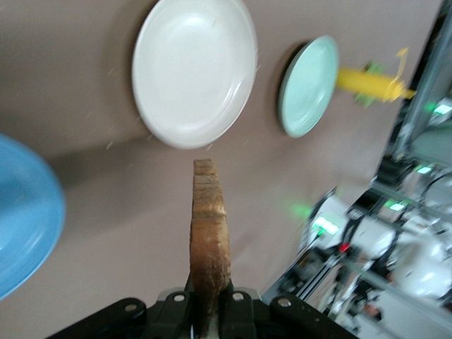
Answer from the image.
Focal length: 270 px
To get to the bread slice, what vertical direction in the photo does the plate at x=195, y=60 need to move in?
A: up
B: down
B: down

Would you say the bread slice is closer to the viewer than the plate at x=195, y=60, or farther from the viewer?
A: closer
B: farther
A: closer

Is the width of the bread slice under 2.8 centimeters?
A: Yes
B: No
A: Yes

